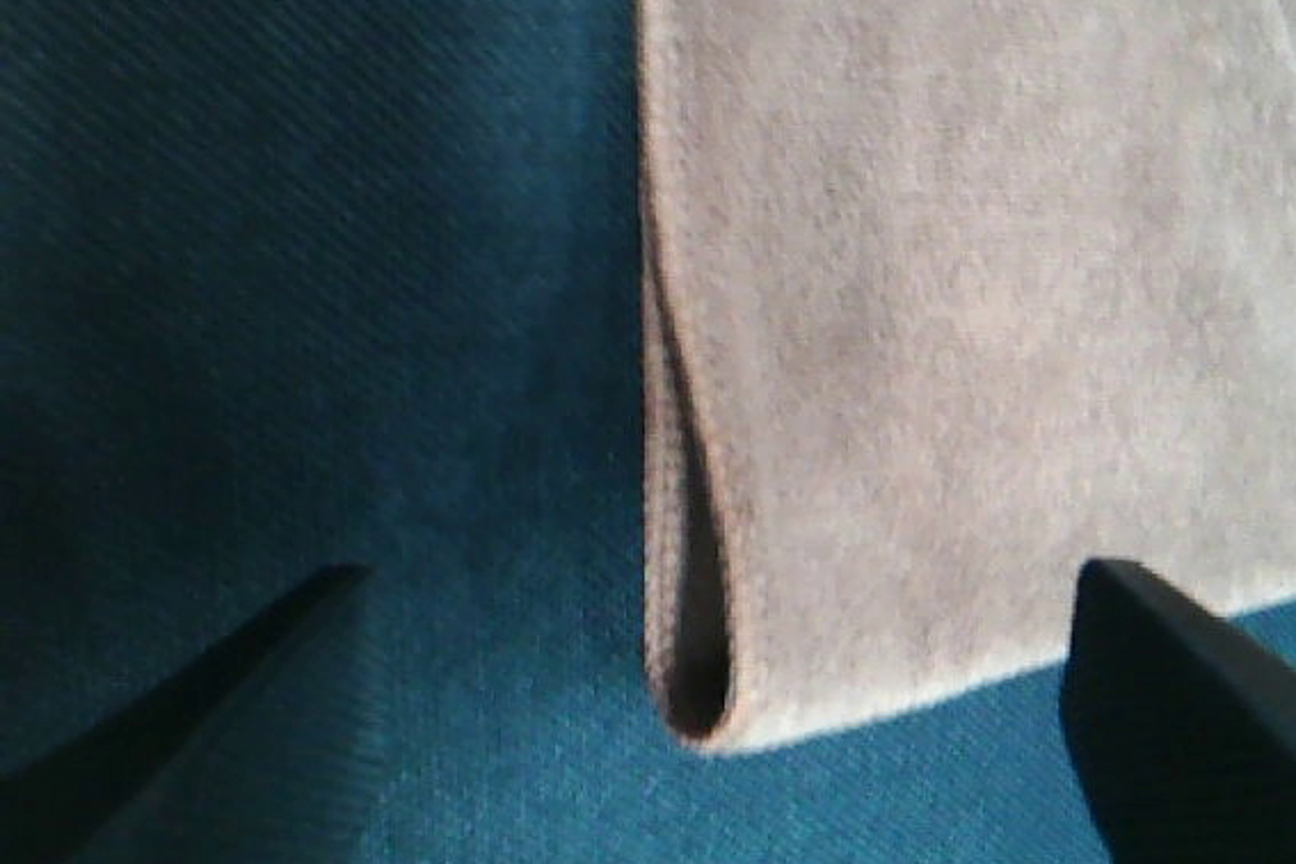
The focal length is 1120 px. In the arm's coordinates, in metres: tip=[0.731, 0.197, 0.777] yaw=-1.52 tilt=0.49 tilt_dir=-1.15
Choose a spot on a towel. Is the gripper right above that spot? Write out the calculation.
Towel: at (1054, 156)
Going straight down, the gripper lands at: (600, 533)
Offset right in the image ≈ 0.076 m
Offset up in the image ≈ 0.051 m
Image right, in the arm's axes = (cos(yaw), sin(yaw)) = (cos(-1.52), sin(-1.52)) = (0.051, -0.999)
Image up, in the arm's axes = (-sin(yaw), cos(yaw)) = (0.999, 0.051)
Move = offset right × image right + offset up × image up = 0.076 × (0.051, -0.999) + 0.051 × (0.999, 0.051) = (0.055, -0.073) m
Goal = tip + move = (0.731, 0.197) + (0.055, -0.073) = (0.786, 0.124) m
Distance to move = √(0.055² + (-0.073)²) = 0.091 m
Lined up (within 0.02 m)? 0.091 ≥ 0.02, so no
